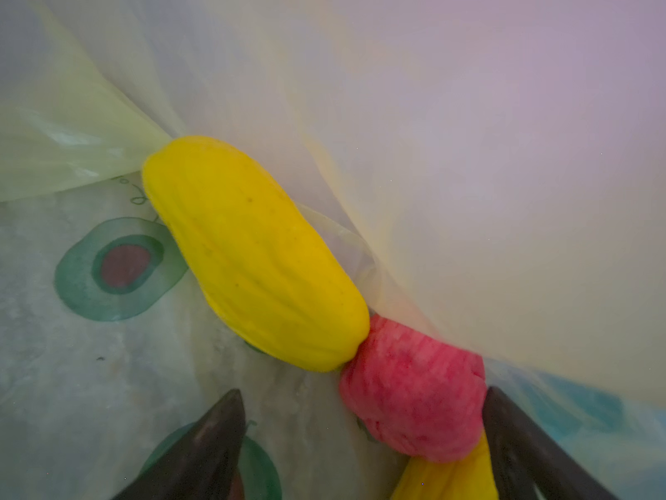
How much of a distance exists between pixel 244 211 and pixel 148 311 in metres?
0.07

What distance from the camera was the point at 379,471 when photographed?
146 mm

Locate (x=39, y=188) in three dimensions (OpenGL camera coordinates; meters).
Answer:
(-0.127, 0.025, -0.136)

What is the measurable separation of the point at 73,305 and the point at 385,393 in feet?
0.43

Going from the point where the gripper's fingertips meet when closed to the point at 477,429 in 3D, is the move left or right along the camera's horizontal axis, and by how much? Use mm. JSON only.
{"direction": "right", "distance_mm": 51}

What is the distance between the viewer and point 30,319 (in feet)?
0.40

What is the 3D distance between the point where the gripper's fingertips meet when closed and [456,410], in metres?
0.04

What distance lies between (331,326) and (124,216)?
0.368 ft

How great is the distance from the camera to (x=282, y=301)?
0.366 ft

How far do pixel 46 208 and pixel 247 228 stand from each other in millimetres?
94

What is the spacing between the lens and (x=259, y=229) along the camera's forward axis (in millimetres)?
112

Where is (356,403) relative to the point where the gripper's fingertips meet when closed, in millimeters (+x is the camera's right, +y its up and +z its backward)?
(3, -17, -34)

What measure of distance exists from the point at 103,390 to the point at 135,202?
0.259ft

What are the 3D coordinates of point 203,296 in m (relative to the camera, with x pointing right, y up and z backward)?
(-0.062, -0.021, -0.144)

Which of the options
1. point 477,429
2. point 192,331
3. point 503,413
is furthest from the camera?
point 192,331

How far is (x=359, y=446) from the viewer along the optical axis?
146mm

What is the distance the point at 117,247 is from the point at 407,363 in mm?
139

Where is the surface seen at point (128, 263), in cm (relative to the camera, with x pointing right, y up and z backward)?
(-9.2, -0.6, -13.9)

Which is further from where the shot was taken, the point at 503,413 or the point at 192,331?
the point at 192,331

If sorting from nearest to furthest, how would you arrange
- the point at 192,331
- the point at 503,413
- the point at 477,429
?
1. the point at 503,413
2. the point at 477,429
3. the point at 192,331

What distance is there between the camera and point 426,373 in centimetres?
11.0

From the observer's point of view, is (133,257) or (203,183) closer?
(203,183)

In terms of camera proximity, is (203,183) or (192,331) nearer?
(203,183)

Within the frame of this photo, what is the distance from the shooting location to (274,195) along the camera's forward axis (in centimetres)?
12.0

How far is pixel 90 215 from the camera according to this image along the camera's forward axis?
14.0 cm

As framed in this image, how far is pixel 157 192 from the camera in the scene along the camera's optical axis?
0.12 metres

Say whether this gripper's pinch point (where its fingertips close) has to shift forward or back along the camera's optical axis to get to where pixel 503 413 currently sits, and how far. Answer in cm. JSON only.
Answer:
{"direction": "back", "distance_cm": 1.7}
